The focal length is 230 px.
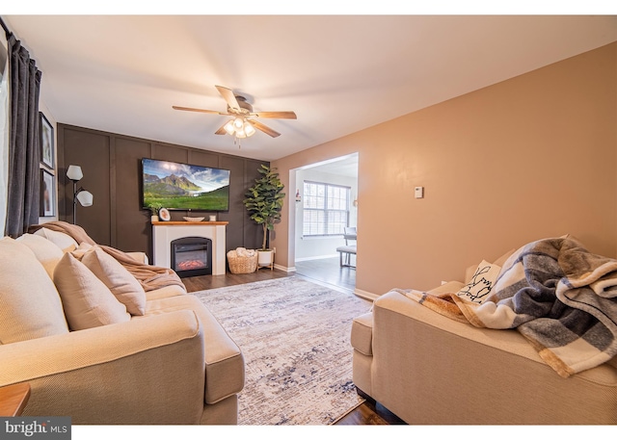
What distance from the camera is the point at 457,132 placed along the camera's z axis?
230 centimetres

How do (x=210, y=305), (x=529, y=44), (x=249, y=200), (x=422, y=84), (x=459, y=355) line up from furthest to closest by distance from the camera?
(x=249, y=200), (x=210, y=305), (x=422, y=84), (x=529, y=44), (x=459, y=355)

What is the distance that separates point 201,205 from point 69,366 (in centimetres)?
398

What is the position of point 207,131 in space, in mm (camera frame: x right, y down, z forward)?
(-1477, -1300, 3367)

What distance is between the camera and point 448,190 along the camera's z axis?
2371mm

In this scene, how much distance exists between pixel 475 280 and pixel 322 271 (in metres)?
3.09

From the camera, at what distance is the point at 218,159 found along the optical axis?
4539mm

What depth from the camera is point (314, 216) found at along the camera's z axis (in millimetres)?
6105

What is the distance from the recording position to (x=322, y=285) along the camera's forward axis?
12.1 ft

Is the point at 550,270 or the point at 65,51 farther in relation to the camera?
the point at 65,51

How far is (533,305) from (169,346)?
56.7 inches

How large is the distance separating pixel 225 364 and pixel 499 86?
2.92 meters

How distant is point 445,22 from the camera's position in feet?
4.65

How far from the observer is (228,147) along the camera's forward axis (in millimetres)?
4227

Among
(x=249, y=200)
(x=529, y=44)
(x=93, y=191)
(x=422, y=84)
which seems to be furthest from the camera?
(x=249, y=200)

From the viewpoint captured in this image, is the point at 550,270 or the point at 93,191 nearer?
the point at 550,270

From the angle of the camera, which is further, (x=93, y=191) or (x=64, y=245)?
(x=93, y=191)

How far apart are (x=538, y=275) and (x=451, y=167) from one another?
155 centimetres

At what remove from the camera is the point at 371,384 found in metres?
1.29

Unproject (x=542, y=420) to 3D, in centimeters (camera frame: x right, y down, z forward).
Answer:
(85, 73, 83)

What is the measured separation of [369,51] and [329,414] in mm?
2361

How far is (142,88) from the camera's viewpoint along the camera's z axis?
7.28ft

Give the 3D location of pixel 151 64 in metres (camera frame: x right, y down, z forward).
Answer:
(-1.27, -1.26, 1.86)
